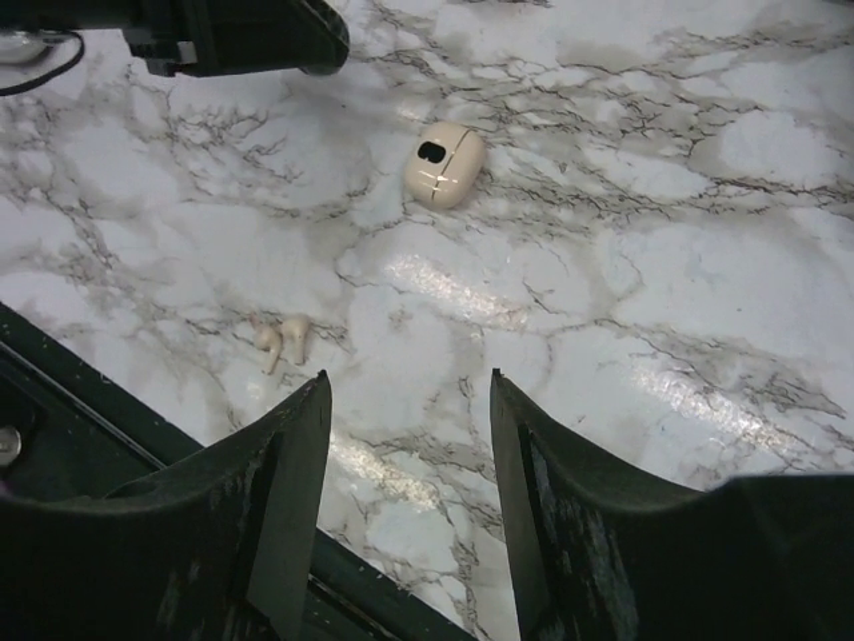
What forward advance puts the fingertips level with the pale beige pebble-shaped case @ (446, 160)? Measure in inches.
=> 8.1 in
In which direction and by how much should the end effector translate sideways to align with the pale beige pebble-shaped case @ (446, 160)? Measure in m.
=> right 0.017 m
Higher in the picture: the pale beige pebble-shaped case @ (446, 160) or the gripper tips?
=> the pale beige pebble-shaped case @ (446, 160)
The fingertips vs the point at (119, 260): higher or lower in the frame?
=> lower
